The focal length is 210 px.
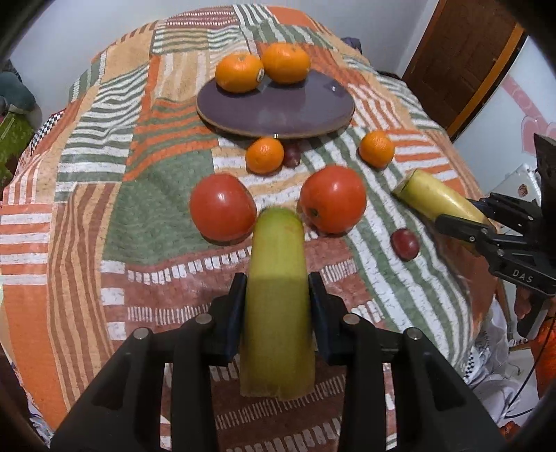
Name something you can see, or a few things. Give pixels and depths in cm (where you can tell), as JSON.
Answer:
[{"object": "wooden door", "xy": [462, 59]}, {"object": "purple plate", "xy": [278, 111], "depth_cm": 22.4}]

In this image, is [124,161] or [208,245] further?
[124,161]

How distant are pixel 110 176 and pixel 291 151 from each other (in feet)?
0.635

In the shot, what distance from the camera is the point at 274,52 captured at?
0.211 metres

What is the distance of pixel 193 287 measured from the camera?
0.440ft

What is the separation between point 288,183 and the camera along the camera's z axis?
182mm

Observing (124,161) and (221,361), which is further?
(124,161)

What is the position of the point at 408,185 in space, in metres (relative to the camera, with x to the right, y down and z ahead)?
(0.114, -0.034, 0.161)

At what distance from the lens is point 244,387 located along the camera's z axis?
77 mm

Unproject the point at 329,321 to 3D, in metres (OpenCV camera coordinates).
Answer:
(0.020, 0.038, 0.076)

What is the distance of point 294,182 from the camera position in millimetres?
183

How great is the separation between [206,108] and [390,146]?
200mm

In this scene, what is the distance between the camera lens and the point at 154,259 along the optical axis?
0.466ft

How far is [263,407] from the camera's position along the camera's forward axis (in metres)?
0.097

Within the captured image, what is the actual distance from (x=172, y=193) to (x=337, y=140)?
0.171m

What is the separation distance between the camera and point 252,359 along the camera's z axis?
3.13 inches

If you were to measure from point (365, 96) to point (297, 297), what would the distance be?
30.4cm

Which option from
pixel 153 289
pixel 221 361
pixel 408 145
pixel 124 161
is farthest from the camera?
pixel 408 145
